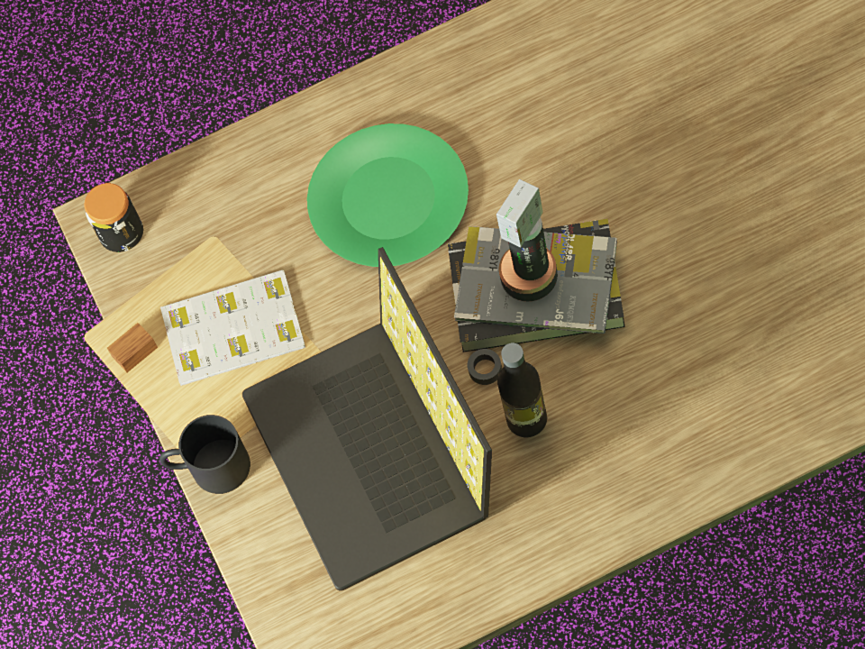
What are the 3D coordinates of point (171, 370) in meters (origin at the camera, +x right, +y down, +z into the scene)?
(-0.394, 0.069, 3.546)

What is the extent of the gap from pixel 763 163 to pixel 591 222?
11.19 inches

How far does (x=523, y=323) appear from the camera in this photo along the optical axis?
345.5 centimetres

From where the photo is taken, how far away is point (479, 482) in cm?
329.6

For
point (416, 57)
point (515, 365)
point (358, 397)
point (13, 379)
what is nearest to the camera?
point (515, 365)

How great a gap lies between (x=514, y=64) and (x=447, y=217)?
29.3 centimetres

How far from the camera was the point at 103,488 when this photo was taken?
4.468m

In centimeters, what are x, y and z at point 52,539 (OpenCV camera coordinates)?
(-71.8, 40.6, 443.6)

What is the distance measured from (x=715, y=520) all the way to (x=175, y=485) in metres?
1.424

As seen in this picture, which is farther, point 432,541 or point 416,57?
point 416,57

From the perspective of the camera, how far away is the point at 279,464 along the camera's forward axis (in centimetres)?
344.4

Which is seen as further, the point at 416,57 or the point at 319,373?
the point at 416,57

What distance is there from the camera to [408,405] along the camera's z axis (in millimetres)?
3460

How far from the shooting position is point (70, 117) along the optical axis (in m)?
4.838

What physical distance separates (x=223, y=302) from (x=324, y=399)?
23.6 cm

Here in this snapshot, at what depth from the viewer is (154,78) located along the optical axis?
485.3cm

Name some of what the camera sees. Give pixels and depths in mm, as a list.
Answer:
- book [555, 310]: 3457 mm
- bottle [521, 393]: 3295 mm

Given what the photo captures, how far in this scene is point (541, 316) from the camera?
3.456m
